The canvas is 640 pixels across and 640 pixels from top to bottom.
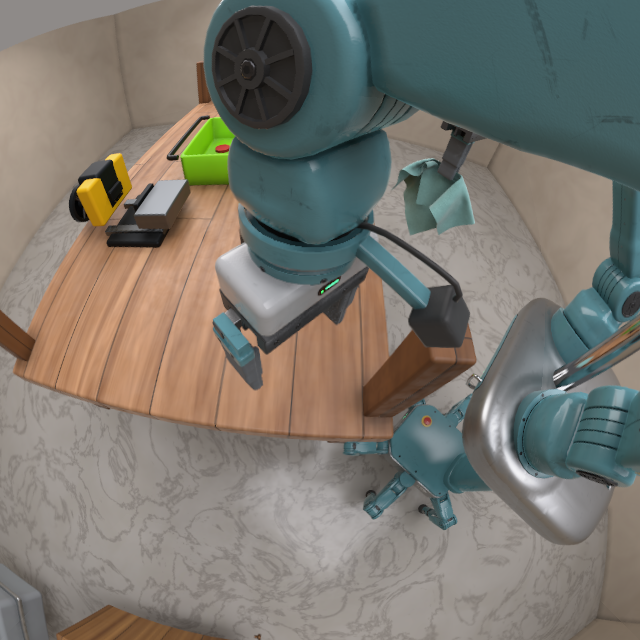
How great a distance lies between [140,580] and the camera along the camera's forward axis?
71.4cm

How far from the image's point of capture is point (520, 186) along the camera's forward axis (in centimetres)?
248.7

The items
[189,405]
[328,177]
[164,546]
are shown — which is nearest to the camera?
[328,177]

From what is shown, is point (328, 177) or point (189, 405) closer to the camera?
point (328, 177)

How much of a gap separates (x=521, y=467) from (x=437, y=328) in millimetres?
413

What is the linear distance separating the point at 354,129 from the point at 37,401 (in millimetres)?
1937

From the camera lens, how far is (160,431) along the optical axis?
1109 millimetres

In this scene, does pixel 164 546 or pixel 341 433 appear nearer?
pixel 341 433

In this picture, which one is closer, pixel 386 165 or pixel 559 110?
pixel 559 110

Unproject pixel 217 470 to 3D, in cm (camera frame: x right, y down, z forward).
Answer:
(-44.4, 65.2, 107.0)

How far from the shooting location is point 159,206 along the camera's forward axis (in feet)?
1.939

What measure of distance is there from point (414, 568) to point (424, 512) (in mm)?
303

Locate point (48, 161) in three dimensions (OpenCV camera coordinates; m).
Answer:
(-2.518, -1.470, 1.495)

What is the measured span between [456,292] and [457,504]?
1.466 metres

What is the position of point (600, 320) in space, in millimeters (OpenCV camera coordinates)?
(566, 1, 381)

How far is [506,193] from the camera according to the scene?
2.759 metres

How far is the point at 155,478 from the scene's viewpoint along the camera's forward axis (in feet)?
3.264

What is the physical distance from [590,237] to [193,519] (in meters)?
3.318

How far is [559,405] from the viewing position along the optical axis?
29.9 cm

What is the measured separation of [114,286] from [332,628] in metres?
1.544

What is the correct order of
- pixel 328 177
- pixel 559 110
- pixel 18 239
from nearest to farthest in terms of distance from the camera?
pixel 559 110 < pixel 328 177 < pixel 18 239

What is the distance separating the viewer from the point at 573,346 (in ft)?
1.411

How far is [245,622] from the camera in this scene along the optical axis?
27.73 inches
